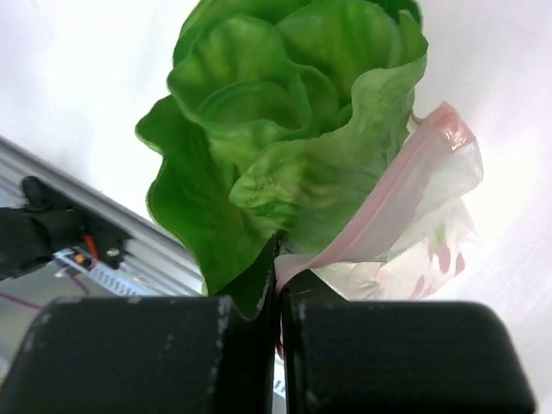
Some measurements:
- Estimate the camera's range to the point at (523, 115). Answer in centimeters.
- Around 32.4 cm.
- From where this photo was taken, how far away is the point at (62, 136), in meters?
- Around 0.491 m.
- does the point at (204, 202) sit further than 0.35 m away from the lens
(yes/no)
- No.
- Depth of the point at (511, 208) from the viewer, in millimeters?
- Around 350 mm.
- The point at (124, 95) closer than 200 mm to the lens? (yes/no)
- No.
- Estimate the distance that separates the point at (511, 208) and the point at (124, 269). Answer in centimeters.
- Around 52.8 cm.
